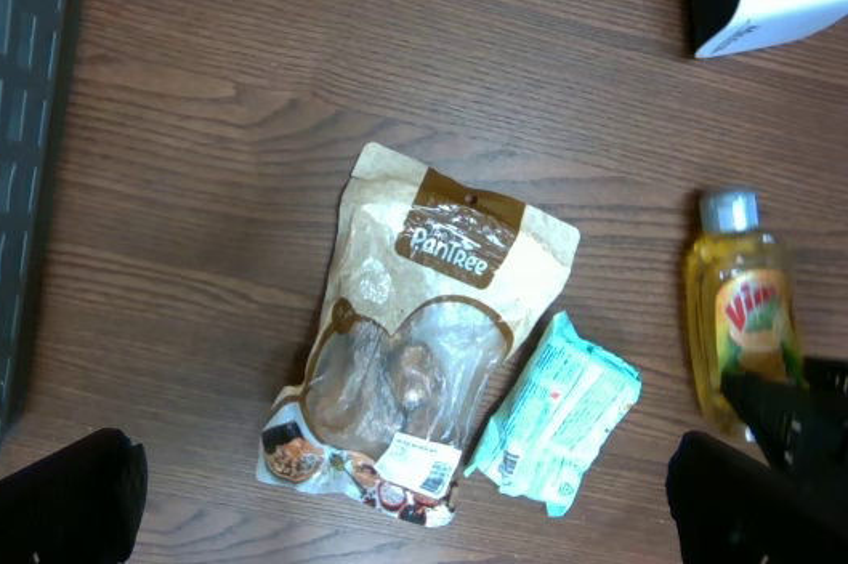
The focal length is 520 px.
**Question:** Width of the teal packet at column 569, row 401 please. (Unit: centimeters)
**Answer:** About 7.1 cm

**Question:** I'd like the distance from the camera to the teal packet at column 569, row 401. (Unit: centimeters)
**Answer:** About 33.9 cm

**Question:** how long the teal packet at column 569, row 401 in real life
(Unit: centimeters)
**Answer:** About 11.6 cm

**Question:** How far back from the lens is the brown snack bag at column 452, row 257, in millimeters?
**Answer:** About 337 mm

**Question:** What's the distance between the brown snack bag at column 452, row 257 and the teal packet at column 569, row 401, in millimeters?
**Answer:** About 121 mm

